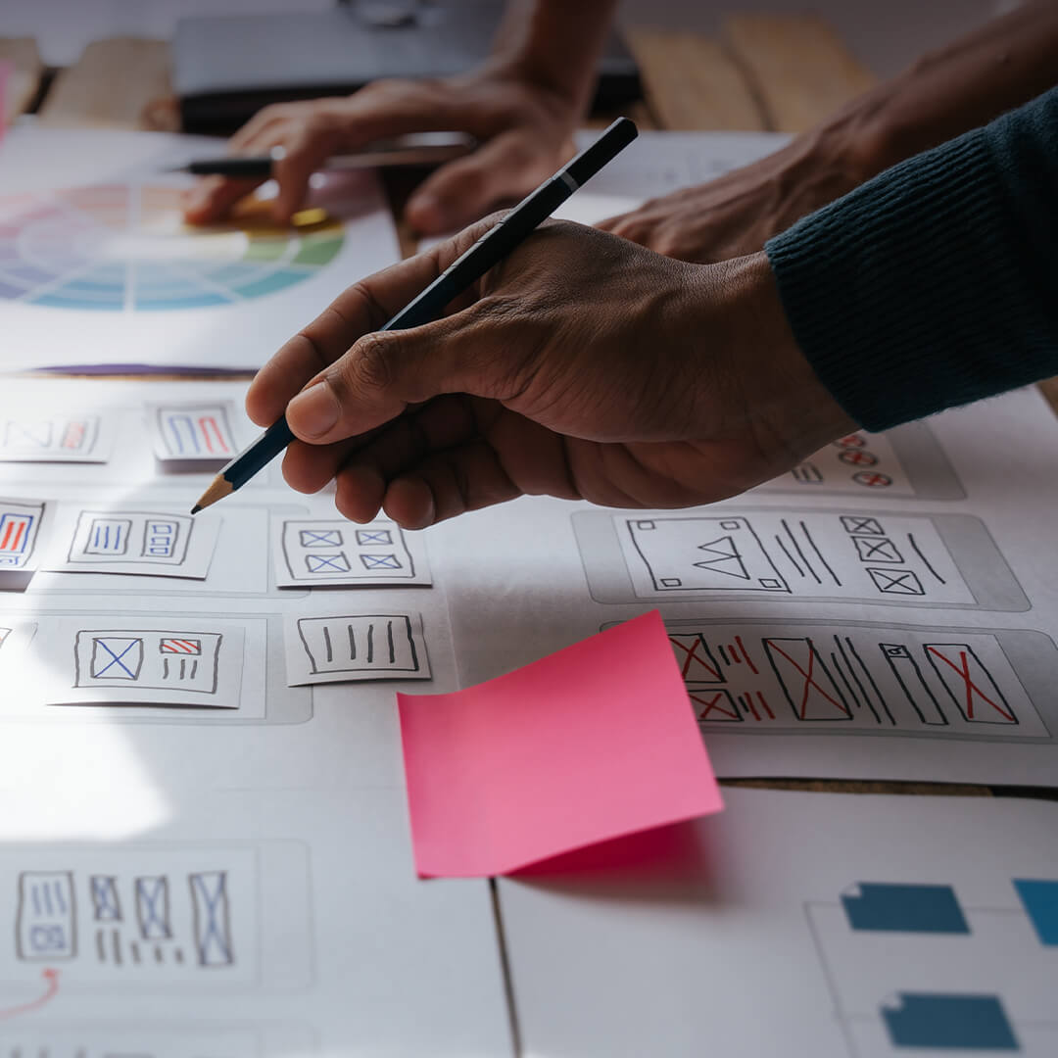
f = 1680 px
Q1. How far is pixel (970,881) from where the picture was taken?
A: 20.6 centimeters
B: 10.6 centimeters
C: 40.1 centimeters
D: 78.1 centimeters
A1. C: 40.1 centimeters

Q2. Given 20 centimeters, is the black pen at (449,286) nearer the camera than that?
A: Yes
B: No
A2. B: No

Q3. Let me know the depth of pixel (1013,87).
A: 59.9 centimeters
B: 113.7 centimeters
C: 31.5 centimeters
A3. A: 59.9 centimeters

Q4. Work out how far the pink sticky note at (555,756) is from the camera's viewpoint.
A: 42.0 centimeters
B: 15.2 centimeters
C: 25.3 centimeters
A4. A: 42.0 centimeters

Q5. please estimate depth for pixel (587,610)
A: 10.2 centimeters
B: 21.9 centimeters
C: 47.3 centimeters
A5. C: 47.3 centimeters

